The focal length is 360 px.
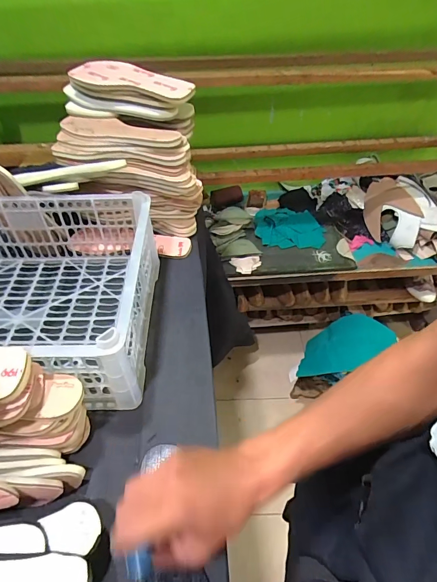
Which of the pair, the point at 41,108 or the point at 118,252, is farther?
the point at 41,108

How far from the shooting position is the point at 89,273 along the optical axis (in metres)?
0.67

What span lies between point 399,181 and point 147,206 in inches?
32.77

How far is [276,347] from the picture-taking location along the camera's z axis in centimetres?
157.7

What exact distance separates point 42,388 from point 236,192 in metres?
1.02

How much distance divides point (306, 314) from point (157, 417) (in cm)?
100.1

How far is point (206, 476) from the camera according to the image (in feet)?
1.09

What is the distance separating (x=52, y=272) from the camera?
670 mm

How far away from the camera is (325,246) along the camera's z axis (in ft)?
3.68

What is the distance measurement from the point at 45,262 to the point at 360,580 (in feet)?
2.14

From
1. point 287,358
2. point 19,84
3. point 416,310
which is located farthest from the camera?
point 287,358

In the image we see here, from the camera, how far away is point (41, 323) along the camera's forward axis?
1.941 feet

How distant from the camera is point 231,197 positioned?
4.250ft

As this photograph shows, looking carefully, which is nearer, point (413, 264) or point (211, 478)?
point (211, 478)

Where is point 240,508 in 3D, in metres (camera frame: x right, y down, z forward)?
(0.020, 0.195, 0.326)

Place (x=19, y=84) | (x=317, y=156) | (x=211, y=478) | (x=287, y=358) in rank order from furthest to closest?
(x=287, y=358) > (x=317, y=156) > (x=19, y=84) > (x=211, y=478)

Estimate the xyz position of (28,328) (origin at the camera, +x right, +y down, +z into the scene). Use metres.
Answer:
(-0.305, 0.061, 0.583)

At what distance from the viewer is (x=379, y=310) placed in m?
1.38

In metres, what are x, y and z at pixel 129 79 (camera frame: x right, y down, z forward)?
(-0.159, -0.375, 0.646)

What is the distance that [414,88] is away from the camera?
3.620 feet

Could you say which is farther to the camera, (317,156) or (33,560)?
(317,156)

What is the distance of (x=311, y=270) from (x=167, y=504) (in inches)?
33.65

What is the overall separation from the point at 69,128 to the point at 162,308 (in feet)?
1.21
